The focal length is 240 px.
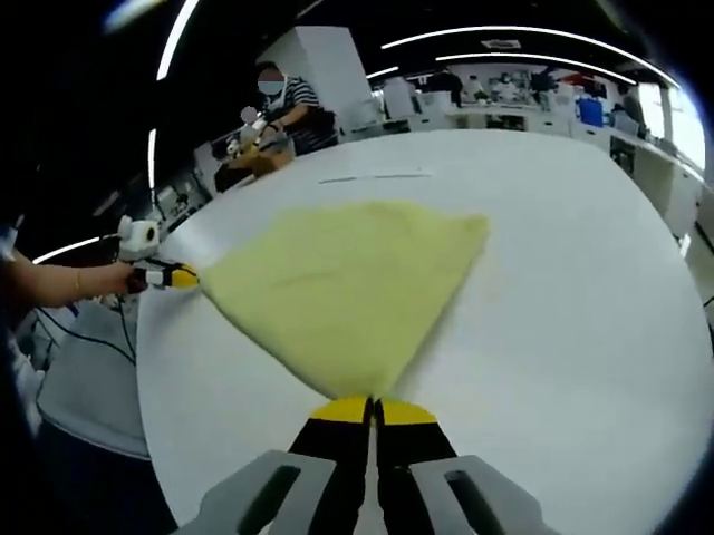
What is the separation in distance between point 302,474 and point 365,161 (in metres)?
0.69

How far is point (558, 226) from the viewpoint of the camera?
0.19m

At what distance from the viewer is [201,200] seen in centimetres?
398.0

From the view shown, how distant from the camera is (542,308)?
138mm

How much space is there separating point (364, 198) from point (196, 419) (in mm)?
378

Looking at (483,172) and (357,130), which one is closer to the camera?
(483,172)

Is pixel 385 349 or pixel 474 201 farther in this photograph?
pixel 474 201

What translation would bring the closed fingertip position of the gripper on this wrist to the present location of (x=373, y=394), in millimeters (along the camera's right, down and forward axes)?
(-9, 6, -1)

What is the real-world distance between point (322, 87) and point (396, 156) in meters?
2.56

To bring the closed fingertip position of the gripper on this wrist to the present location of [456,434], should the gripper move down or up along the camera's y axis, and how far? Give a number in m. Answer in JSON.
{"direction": "down", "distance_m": 0.023}

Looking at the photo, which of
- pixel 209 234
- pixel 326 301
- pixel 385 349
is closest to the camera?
pixel 385 349

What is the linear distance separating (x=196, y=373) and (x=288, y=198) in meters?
0.47

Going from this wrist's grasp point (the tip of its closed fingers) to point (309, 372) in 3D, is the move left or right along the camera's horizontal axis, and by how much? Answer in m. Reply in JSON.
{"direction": "left", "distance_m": 0.052}

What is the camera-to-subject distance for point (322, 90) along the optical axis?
2022 mm

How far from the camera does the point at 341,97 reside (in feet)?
7.31

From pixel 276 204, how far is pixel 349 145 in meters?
0.67

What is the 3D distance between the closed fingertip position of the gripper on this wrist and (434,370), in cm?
3.0

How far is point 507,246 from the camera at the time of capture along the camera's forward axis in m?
0.20

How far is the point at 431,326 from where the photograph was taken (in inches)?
6.30

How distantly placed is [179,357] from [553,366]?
0.36 meters

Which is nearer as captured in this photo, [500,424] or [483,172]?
[500,424]

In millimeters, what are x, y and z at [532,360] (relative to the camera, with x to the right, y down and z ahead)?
(101, 45, 116)

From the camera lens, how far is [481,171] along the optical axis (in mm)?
349

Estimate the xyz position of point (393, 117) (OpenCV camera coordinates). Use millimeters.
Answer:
(250, -1784, 2002)

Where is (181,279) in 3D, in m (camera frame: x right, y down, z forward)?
(-0.290, -0.013, 0.281)

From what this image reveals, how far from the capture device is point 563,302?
0.439 ft

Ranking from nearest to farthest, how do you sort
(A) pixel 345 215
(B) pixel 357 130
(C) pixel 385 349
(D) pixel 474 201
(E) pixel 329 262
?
(C) pixel 385 349 < (E) pixel 329 262 < (D) pixel 474 201 < (A) pixel 345 215 < (B) pixel 357 130
